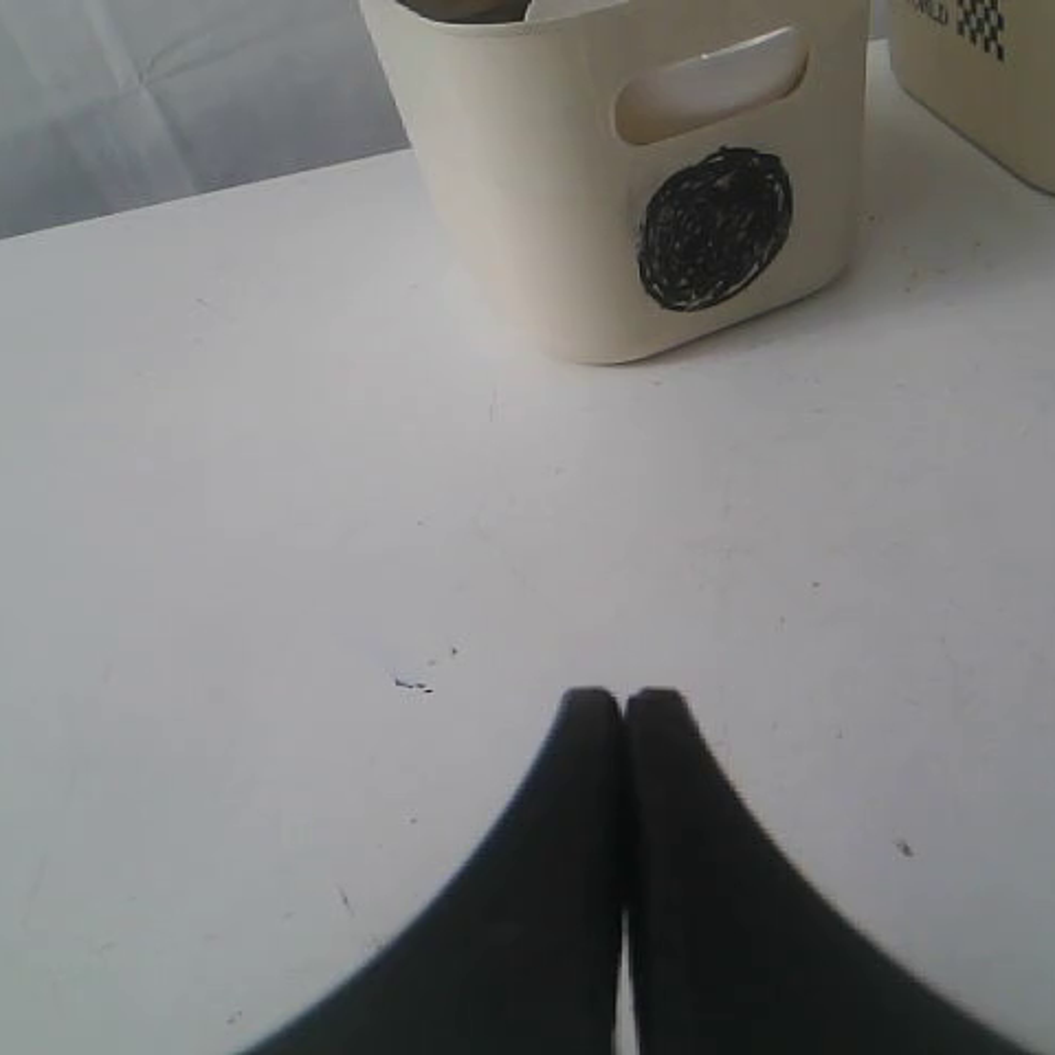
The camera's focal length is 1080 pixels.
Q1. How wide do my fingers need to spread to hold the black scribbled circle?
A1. about 68 millimetres

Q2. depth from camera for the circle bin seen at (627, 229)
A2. about 417 millimetres

